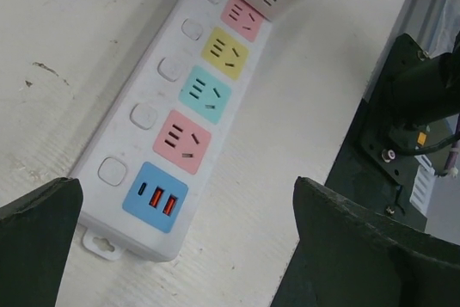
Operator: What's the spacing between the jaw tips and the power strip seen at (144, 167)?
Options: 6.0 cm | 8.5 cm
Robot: 8.5 cm
